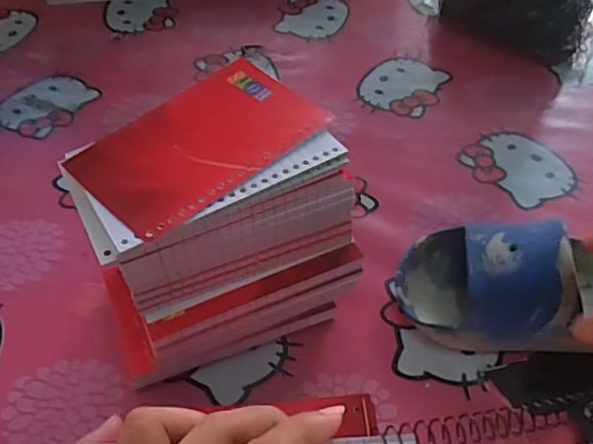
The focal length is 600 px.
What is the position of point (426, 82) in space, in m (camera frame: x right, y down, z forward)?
(0.118, -0.127, 0.542)

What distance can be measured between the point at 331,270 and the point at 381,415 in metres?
0.09

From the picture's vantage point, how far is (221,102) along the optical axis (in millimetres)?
349

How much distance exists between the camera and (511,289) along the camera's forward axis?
1.146 feet

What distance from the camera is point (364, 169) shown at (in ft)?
1.55

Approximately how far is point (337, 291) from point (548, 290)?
12.1 centimetres

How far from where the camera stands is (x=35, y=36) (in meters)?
0.60

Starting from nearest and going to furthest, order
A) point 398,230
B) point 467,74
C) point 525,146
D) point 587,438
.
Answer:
point 587,438 < point 398,230 < point 525,146 < point 467,74

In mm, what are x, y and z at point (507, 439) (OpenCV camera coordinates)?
(120, 124, 338)

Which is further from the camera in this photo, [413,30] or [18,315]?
[413,30]

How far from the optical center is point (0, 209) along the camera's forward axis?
445mm

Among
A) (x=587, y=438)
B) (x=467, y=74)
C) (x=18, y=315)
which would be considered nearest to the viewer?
(x=587, y=438)

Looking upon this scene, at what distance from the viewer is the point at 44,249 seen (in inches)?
16.66

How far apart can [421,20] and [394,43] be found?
0.05 m

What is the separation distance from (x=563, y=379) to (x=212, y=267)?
0.711 feet

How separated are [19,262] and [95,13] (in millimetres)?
321

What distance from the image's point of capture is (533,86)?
1.772ft

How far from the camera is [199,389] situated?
356mm

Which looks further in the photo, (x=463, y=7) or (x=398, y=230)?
(x=463, y=7)

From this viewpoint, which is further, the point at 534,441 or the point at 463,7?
the point at 463,7

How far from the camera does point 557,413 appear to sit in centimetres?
34.4

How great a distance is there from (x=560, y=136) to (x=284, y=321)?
298 mm

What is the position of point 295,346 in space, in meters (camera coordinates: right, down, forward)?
(-0.001, 0.079, 0.376)
